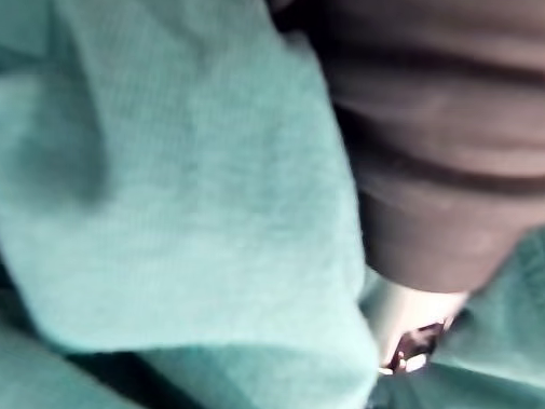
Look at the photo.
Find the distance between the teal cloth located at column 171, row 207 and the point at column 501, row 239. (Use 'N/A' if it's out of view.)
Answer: 2.5 in.
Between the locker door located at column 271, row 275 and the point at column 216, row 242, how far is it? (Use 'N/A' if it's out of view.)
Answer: N/A
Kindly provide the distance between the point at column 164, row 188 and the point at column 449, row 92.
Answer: 1.7 in.
